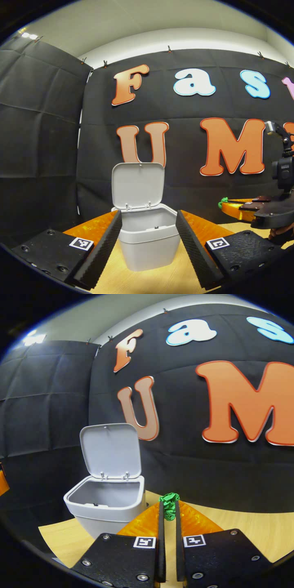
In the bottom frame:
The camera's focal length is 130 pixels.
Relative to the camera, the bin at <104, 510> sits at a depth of 0.235 m.
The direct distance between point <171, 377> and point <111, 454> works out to 0.387 m.
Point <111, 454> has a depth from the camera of 0.422 m.
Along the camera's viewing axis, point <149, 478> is 0.683 m out.
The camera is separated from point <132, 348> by 0.558 m.
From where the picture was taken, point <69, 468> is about 0.823 m away.
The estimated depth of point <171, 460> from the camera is 0.543 m.
